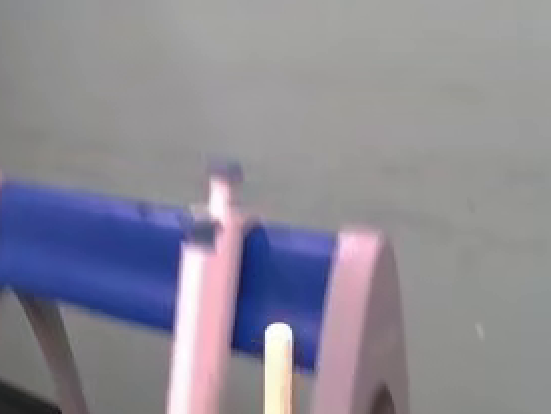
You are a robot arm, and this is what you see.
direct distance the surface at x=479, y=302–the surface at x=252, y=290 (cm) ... 43.4
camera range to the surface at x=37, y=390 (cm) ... 125.7
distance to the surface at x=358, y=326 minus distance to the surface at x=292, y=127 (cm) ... -49.3
